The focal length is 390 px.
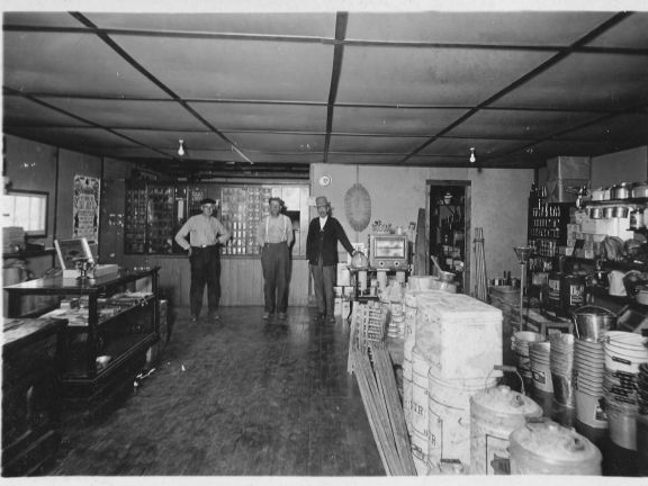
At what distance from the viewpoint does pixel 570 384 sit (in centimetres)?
205

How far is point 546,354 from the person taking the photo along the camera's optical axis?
7.18 feet

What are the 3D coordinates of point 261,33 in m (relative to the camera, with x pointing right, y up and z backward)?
(-0.38, 1.27, -2.34)

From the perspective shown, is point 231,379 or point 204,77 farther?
point 231,379

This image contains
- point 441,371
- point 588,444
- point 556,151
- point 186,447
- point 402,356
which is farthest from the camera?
point 556,151

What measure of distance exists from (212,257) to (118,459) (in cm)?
393

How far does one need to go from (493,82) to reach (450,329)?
6.99 ft

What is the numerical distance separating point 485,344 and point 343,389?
1832 mm

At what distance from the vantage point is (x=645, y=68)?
2.73 meters

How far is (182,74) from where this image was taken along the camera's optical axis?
3.02 m

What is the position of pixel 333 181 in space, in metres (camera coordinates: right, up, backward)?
(0.19, 1.18, -7.41)

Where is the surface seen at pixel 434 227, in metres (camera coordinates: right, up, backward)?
(3.11, 0.42, -10.79)

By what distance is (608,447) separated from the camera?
1734 mm

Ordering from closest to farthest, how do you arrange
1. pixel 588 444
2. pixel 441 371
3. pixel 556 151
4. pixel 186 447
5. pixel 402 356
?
pixel 588 444 < pixel 441 371 < pixel 186 447 < pixel 402 356 < pixel 556 151

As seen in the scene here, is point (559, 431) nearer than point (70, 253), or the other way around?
point (559, 431)

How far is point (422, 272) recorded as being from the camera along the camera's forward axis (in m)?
7.11

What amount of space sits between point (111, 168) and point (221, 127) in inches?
154

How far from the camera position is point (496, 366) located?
2.03 m

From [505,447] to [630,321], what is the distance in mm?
2809

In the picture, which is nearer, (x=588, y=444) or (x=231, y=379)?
(x=588, y=444)

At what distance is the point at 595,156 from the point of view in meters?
6.04

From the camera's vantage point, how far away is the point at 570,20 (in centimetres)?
214

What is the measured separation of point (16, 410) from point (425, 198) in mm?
6708
